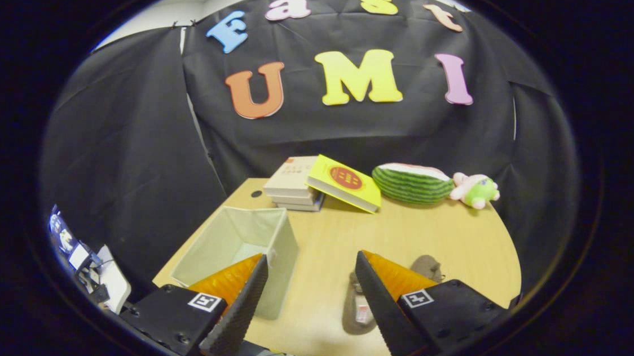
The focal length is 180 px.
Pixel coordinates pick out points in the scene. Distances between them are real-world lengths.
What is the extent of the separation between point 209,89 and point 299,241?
1.020 m

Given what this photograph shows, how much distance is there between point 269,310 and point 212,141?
1.091 m

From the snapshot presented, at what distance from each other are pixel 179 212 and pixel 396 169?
1.136 metres

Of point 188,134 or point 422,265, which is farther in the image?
point 188,134

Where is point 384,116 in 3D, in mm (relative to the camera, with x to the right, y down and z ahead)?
(310, -324, 762)

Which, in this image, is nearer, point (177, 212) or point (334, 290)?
point (334, 290)

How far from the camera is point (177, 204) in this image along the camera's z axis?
0.840m

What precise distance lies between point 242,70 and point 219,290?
1.040 metres

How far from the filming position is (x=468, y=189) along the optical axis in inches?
20.21

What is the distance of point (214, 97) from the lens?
2.745ft

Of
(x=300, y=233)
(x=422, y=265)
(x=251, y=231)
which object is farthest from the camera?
(x=300, y=233)

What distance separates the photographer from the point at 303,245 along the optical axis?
0.507 metres

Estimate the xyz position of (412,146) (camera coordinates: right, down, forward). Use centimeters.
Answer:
(45.9, -17.7, 80.1)

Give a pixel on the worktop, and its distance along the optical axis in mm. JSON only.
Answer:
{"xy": [438, 240], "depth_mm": 426}

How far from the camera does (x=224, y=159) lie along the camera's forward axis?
1053 mm

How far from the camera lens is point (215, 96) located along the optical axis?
836 mm

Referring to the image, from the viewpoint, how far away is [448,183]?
0.531 metres

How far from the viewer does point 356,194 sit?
0.591 metres
